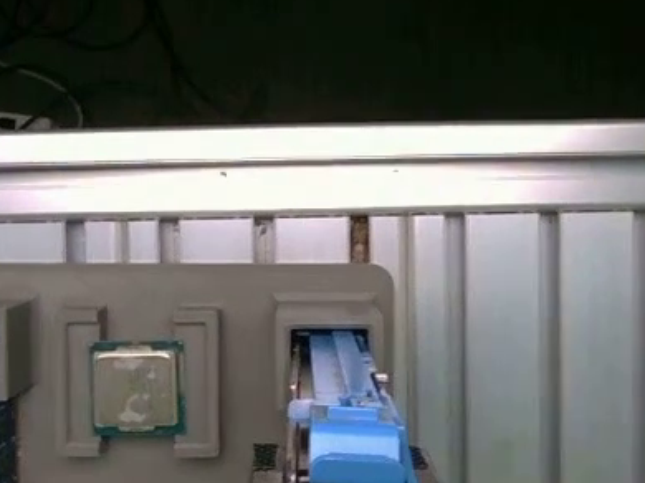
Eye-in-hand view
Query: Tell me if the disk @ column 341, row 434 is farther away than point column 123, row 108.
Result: No.
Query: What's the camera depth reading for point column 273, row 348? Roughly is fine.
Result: 27 centimeters.
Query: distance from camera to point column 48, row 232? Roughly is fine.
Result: 27 centimeters.
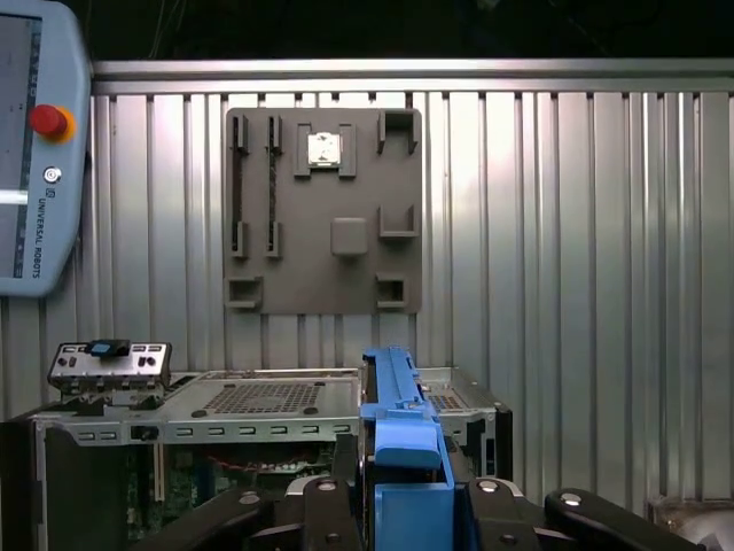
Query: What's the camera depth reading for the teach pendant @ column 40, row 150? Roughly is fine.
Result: 44 centimeters.
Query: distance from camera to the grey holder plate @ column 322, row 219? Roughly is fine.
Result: 48 centimeters.
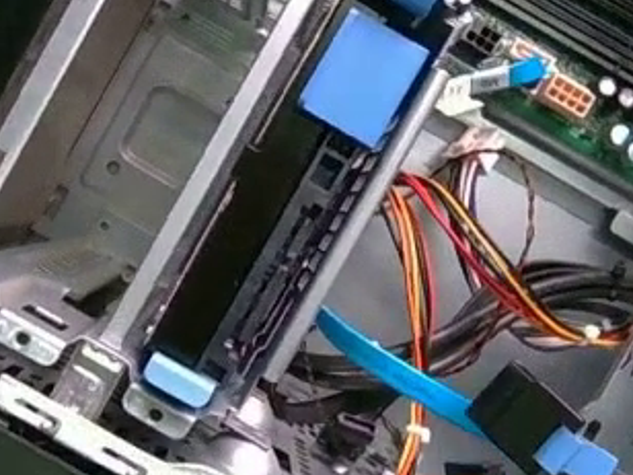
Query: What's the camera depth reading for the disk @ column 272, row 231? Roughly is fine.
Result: 19 centimeters.
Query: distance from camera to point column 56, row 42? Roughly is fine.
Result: 17 centimeters.
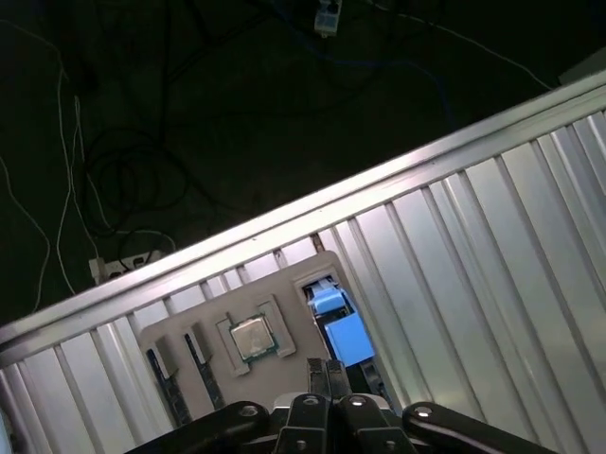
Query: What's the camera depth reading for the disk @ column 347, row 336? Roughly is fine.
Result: 21 centimeters.
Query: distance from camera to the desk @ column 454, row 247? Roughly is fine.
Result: 37 centimeters.
